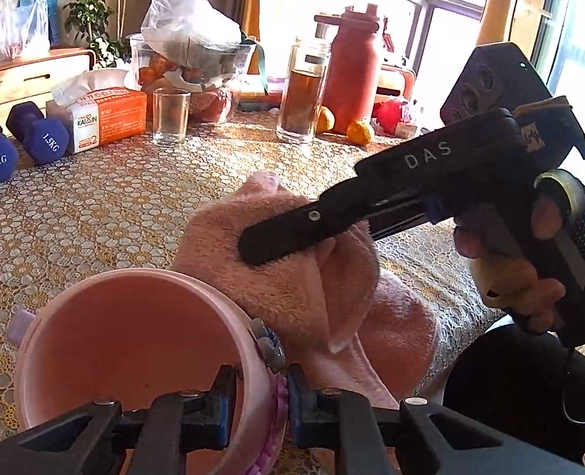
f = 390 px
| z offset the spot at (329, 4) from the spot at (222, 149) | 47.4 inches |
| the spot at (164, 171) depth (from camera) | 17.7 inches |
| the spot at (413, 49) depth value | 104.0 inches |
